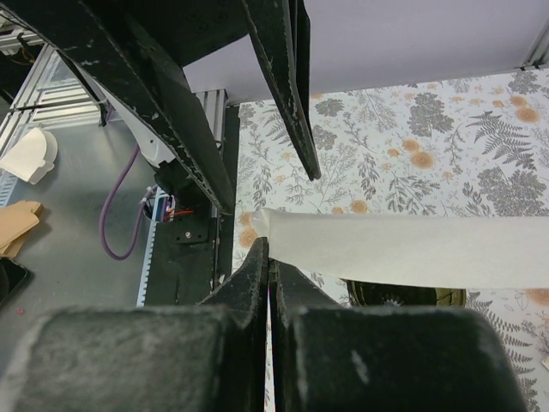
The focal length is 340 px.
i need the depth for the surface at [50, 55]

About 101.1 cm.

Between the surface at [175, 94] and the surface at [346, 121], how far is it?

Around 62.4 cm, point to point.

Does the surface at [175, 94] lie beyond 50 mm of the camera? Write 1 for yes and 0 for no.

1

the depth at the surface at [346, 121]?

70.9 cm or so.

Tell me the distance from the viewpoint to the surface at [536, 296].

Depth: 48.1 cm.

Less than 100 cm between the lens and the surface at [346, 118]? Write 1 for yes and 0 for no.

1

